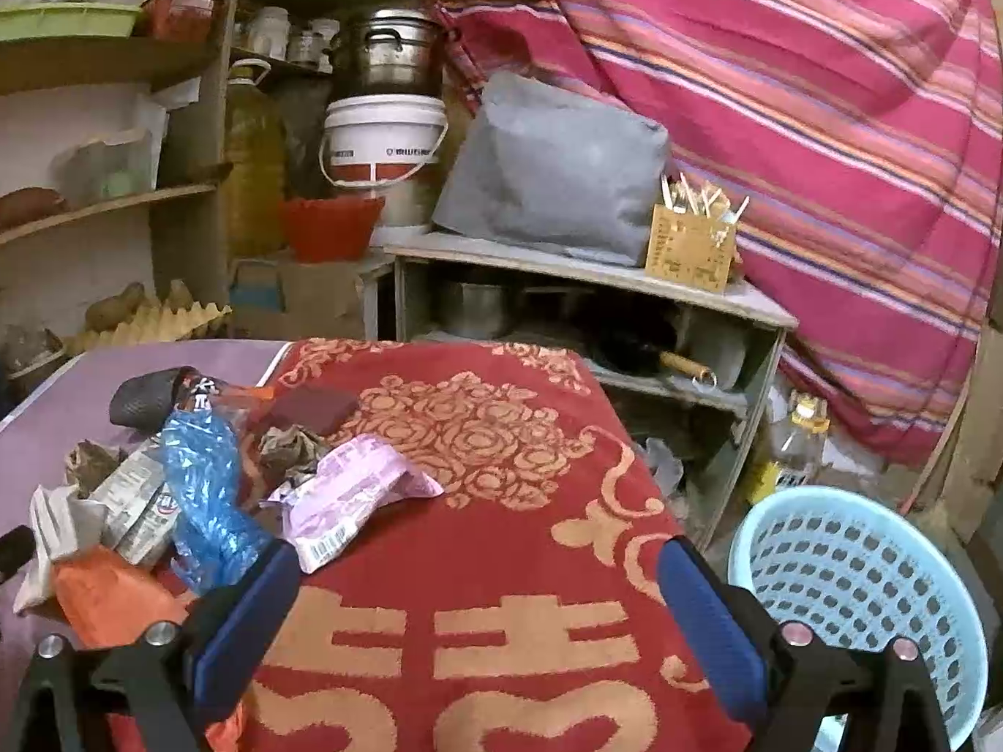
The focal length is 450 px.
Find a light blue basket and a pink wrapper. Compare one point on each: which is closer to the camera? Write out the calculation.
Light blue basket: at (826, 557), depth ≈ 29.6 cm
Pink wrapper: at (363, 475), depth ≈ 25.4 cm
Depths: 25.4 < 29.6
Closer to the camera: pink wrapper
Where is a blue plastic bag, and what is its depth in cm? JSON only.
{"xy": [220, 541], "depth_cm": 19.3}
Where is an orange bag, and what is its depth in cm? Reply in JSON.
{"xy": [110, 600], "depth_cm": 16.7}
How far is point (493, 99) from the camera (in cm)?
76.9
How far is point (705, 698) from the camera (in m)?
0.165
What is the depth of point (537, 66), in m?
0.858
